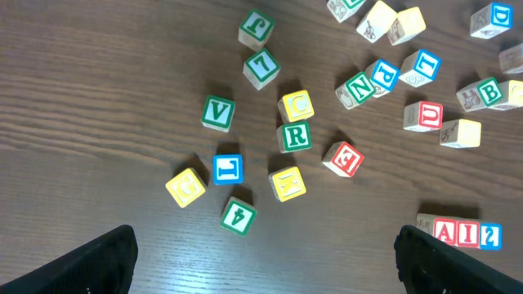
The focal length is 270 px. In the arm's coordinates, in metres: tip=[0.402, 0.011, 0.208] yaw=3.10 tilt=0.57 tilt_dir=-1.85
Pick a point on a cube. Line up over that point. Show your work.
Cube: at (491, 20)
Going straight down, the gripper lands at: (236, 196)
Offset right in the image ≈ 0.317 m
Offset up in the image ≈ 0.218 m
Image right, in the arm's axes = (cos(yaw), sin(yaw)) = (cos(3.10), sin(3.10)) = (-0.999, 0.042)
Image up, in the arm's axes = (-sin(yaw), cos(yaw)) = (-0.042, -0.999)
Move = offset right · image right + offset up · image up = 0.317 · (-0.999, 0.042) + 0.218 · (-0.042, -0.999) = (-0.326, -0.204) m
Goal = tip + move = (0.402, 0.011) + (-0.326, -0.204) = (0.076, -0.193) m
Distance to move = √((-0.326)² + (-0.204)²) = 0.385 m
Already lined up (within 0.02 m)? 0.385 ≥ 0.02, so no
